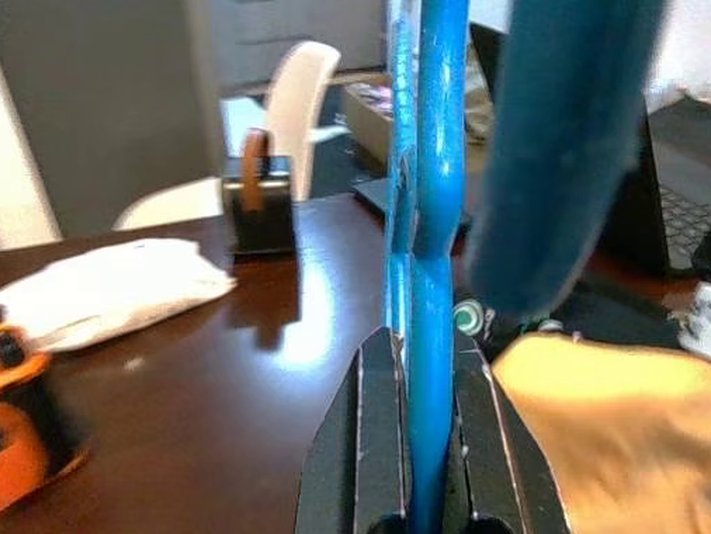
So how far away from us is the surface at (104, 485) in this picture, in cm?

33.0

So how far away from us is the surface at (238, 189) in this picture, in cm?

50.1

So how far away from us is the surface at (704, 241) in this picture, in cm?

30.0

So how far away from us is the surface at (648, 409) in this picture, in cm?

20.7

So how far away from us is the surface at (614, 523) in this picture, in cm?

19.8

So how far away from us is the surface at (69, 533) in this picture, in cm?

30.5

